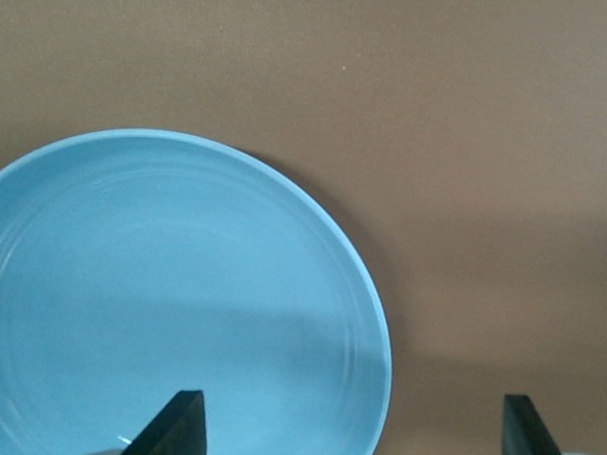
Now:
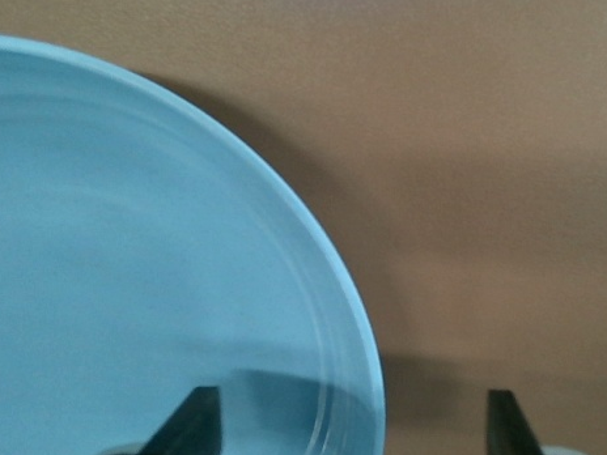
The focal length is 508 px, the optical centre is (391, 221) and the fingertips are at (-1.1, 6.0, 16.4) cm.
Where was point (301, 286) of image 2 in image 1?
[338, 289]
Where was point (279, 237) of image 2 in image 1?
[325, 256]
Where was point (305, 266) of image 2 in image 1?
[342, 274]
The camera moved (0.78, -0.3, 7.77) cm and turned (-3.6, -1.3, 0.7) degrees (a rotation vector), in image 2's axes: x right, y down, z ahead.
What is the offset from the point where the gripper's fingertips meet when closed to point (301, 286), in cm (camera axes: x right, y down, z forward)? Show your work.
Match in image 1: (338, 289)
Lens distortion: small
Corrected for the turn = (338, 289) rotated by (3.6, 1.3, -0.7) degrees = (351, 257)
Disparity in x = 351 − 301 = 50 px
Pixels from centre = 351 − 391 = -40 px
Depth = (focal length × move right − pixels from centre × move ahead) ÷ disparity = (508 × 0.78 − (-40) × 7.77) ÷ 50 = (396.24 − (-310.8)) ÷ 50 = 707.04 ÷ 50 = 14.1 cm
Right of the camera = (x − centre x) × depth ÷ focal length = (301 − 391) × 14.1 ÷ 508 = -2.5 cm
Down from the camera = (y − centre y) × depth ÷ focal length = (286 − 221) × 14.1 ÷ 508 = 1.8 cm
From the fingertips = (right, down, depth) − fingertips = (-2.5, 1.8, 14.1) − (-1.1, 6.0, 16.4) = (-1.4, -4.2, -2.3) cm
Would closing now pinch that exact spot? no
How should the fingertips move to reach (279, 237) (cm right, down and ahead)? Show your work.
Match in image 1: (325, 256)
Lens distortion: small
Corrected for the turn = (325, 256) rotated by (3.6, 1.3, -0.7) degrees = (337, 225)
Disparity in x = 337 − 279 = 58 px
Pixels from centre = 337 − 391 = -54 px
Depth = (focal length × move right − pixels from centre × move ahead) ÷ disparity = (508 × 0.78 − (-54) × 7.77) ÷ 58 = (396.24 − (-419.58)) ÷ 58 = 815.82 ÷ 58 = 14.1 cm
Right of the camera = (x − centre x) × depth ÷ focal length = (279 − 391) × 14.1 ÷ 508 = -3.1 cm
Down from the camera = (y − centre y) × depth ÷ focal length = (237 − 221) × 14.1 ÷ 508 = 0.4 cm
From the fingertips = (right, down, depth) − fingertips = (-3.1, 0.4, 14.1) − (-1.1, 6.0, 16.4) = (-2.0, -5.6, -2.3) cm
Would closing now pinch that exact spot? no
